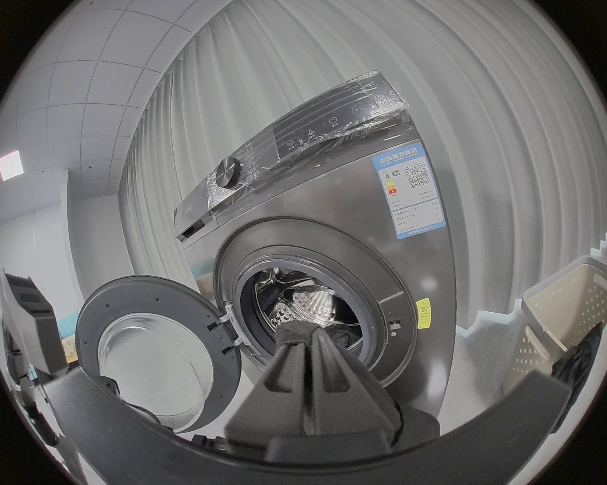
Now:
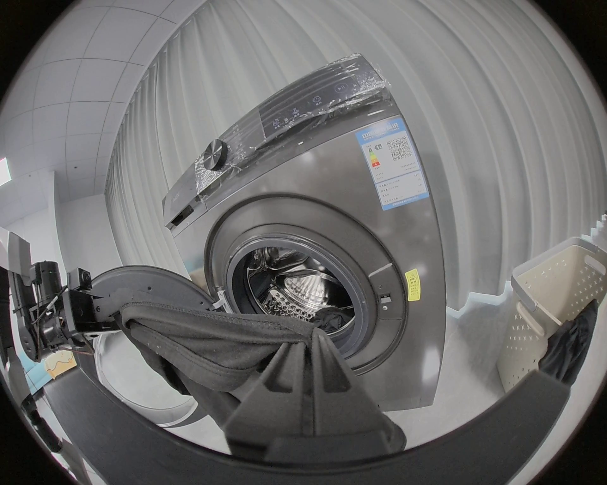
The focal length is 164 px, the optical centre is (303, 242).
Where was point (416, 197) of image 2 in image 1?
[432, 226]
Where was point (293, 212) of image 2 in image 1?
[305, 235]
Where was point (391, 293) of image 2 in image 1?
[401, 320]
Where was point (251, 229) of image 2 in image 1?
[262, 248]
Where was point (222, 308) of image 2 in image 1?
[229, 322]
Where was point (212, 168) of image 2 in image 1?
[225, 185]
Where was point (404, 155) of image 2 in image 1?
[422, 182]
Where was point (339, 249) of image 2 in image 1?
[350, 274]
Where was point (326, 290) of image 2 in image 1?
[333, 306]
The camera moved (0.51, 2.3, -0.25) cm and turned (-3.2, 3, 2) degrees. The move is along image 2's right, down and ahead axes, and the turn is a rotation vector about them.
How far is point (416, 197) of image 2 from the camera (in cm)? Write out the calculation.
Match in image 1: (432, 226)
Lens distortion: too large to triangulate
Depth by eye ~ 18.4 cm
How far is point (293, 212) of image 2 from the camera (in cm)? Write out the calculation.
Match in image 1: (305, 235)
Lens distortion: small
Corrected for the turn = (305, 235) rotated by (3.2, -3, -2) degrees = (296, 226)
Disparity in y = 226 - 212 = 14 px
Pixels from centre = 226 - 242 = -16 px
Depth = (focal length * move down - pixels from centre * move ahead) / disparity = (164 * 2.3 - (-16) * (-0.25)) / 14 = (377.2 - 4) / 14 = 373.2 / 14 = 26.7 cm
